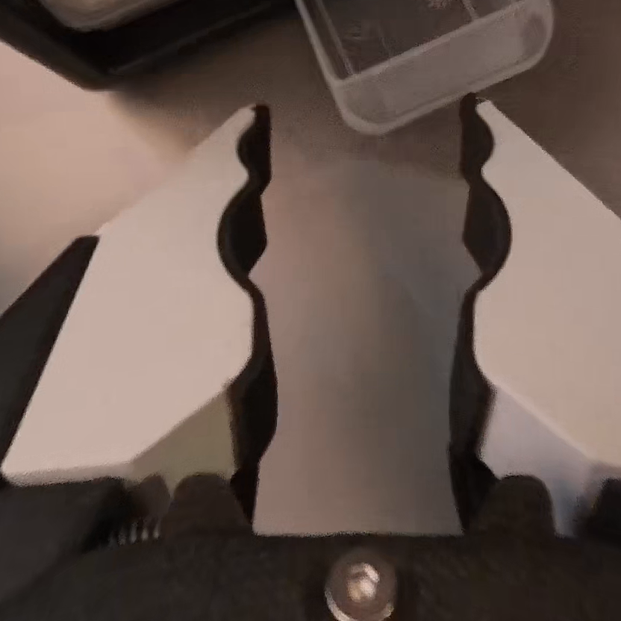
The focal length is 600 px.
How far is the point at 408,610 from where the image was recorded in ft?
0.18

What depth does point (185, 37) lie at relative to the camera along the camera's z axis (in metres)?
0.18

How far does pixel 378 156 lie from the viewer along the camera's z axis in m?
0.19

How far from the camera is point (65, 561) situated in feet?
0.21

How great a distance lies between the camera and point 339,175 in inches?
7.52

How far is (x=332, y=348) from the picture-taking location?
19.5 cm

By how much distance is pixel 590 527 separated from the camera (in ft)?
0.23

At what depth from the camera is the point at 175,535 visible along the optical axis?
0.06 m

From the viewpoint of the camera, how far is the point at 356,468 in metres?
0.20
